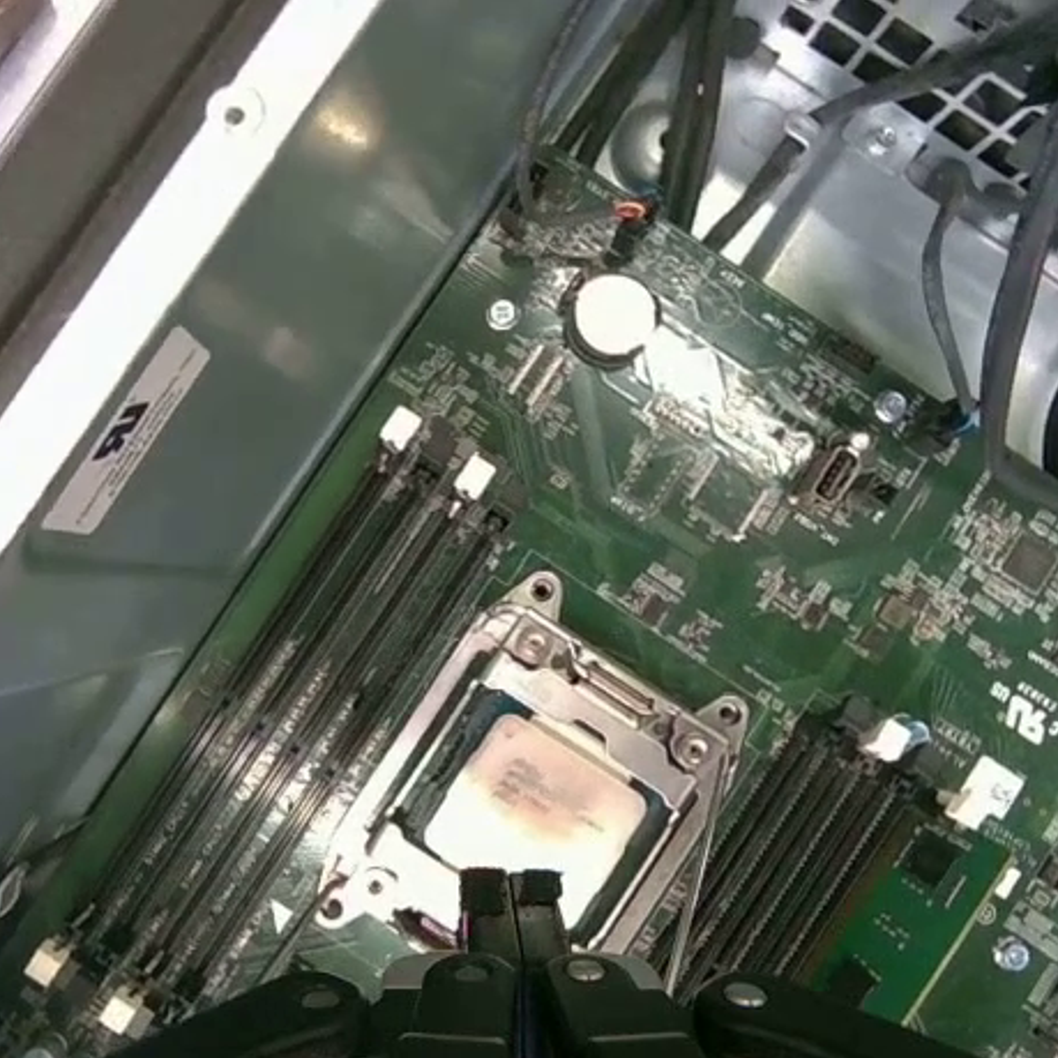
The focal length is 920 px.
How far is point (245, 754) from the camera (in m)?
0.223
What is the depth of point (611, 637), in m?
0.228
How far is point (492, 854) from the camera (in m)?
0.218
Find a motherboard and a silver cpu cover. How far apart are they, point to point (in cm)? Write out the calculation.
Motherboard: pixel (646, 588), depth ≈ 22.8 cm
Silver cpu cover: pixel (538, 757), depth ≈ 21.8 cm
Difference in the image plane ≈ 4.9 cm
Depth difference = 22.8 − 21.8 = 1.0 cm
Distance = √(difference in the image plane² + depth difference²) = √(4.9² + 1.0²) = 5.0 cm
